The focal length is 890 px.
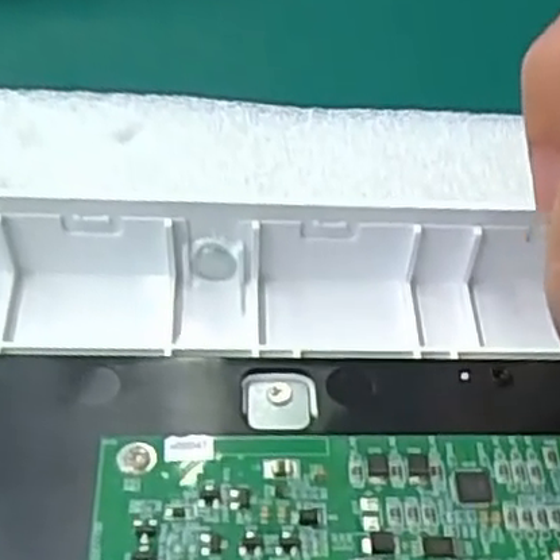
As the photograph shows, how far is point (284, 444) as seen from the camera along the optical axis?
13.0 cm

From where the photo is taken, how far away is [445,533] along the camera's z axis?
0.122 m

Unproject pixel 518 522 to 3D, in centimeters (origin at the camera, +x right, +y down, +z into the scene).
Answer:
(3.4, 3.5, 12.3)

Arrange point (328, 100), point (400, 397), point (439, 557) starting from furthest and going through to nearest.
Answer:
point (328, 100)
point (400, 397)
point (439, 557)

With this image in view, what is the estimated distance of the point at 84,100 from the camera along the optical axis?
20.2cm

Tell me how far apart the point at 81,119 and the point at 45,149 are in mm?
11

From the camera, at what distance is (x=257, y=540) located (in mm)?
119

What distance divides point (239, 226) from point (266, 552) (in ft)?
0.202

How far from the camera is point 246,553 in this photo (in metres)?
0.118

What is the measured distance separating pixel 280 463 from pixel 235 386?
0.065ft

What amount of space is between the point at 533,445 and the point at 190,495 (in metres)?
0.052

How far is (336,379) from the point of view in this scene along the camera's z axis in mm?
145

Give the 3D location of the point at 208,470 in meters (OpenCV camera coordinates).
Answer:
(-0.010, 0.027, 0.127)

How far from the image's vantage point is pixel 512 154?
0.198 m

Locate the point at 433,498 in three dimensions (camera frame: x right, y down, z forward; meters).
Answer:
(0.022, 0.032, 0.125)

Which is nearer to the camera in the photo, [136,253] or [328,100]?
[136,253]

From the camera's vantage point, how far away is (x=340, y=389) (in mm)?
144

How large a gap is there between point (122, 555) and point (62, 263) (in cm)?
6.3

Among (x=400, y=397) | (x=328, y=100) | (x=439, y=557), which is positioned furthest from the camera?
(x=328, y=100)

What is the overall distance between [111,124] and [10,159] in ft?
0.074

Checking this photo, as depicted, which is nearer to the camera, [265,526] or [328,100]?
[265,526]

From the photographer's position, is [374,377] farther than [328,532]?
Yes

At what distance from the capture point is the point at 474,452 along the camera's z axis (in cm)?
13.1
